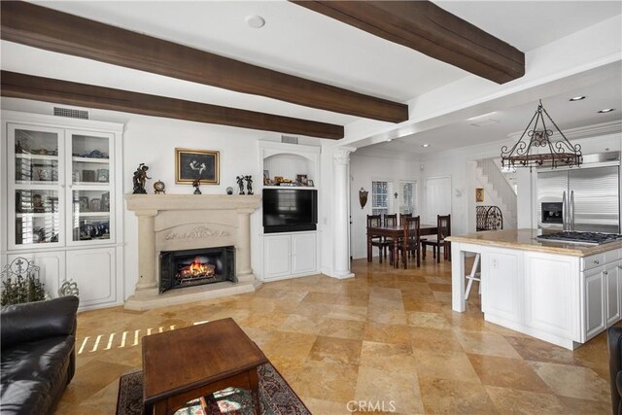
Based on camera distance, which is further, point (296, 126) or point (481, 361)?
point (296, 126)

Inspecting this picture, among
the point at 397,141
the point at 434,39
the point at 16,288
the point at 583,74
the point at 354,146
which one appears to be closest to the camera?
the point at 434,39

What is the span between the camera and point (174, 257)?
174 inches

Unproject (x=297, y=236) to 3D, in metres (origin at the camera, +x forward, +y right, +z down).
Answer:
(5.41, -0.24, 0.54)

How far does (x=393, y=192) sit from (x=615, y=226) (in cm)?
417

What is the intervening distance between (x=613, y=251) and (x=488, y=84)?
208cm

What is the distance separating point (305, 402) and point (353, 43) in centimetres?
270

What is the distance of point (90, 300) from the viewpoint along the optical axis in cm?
385

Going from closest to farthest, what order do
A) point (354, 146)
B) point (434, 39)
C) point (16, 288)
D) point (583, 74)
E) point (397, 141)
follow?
point (434, 39) → point (583, 74) → point (16, 288) → point (354, 146) → point (397, 141)

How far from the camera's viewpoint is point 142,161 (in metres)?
4.17

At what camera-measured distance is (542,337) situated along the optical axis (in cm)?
282

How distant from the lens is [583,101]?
12.2 feet

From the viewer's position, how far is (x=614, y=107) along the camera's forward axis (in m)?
3.95

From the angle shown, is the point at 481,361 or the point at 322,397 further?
the point at 481,361

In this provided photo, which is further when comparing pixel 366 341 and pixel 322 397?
pixel 366 341

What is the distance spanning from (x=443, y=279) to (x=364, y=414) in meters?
3.68

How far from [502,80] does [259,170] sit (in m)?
3.57

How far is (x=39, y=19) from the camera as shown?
6.14 ft

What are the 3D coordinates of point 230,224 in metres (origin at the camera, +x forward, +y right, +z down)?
(4.79, -1.31, 0.28)

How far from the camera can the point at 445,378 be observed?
2.23 metres

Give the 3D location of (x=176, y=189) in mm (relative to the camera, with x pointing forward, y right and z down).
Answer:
(4414, -2020, -277)

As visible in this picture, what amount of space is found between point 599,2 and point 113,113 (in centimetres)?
490

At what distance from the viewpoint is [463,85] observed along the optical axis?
305cm
